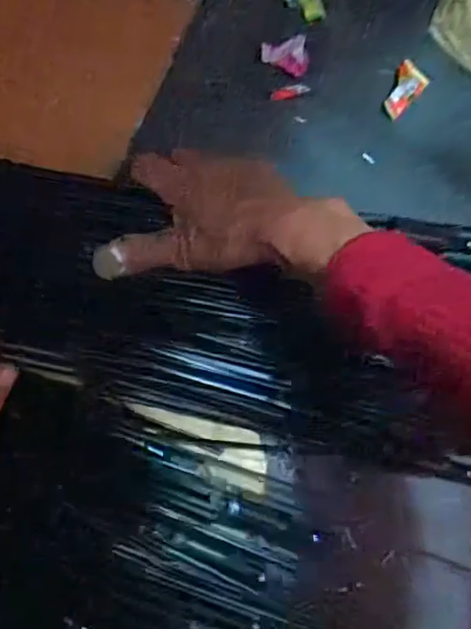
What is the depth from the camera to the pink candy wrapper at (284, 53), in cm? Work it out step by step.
Edges: (260, 55), (308, 55)
Real size across the view ≈ 4.1 cm
Size in pixels = 308 - 260 = 48 px
Focal length ≈ 580 px
Distance = focal length × real size / size in pixels = 580 × 4.1 / 48 = 49.5 cm
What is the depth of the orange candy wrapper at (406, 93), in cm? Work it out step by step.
Edges: (421, 71), (383, 110)
Real size across the view ≈ 4.7 cm
Size in pixels = √((421 - 383)² + (110 - 71)²) = 54 px
Distance = focal length × real size / size in pixels = 580 × 4.7 / 54 = 50.5 cm
